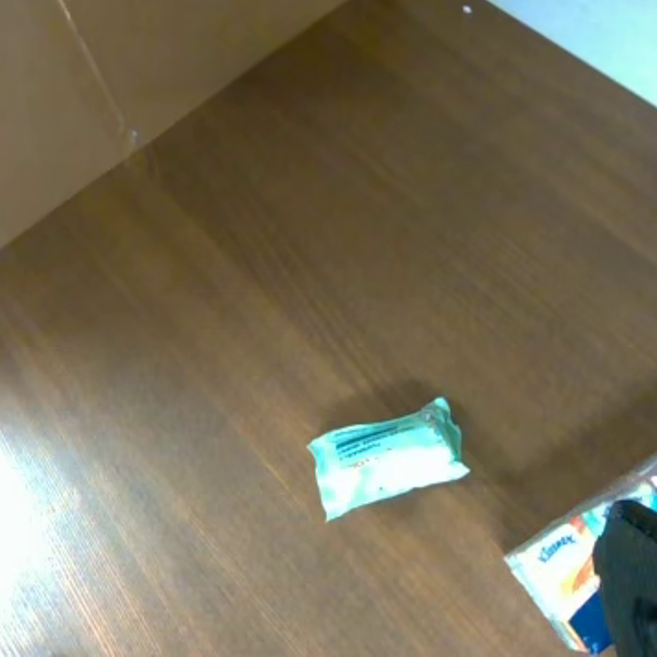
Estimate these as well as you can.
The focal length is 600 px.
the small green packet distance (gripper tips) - 14 in
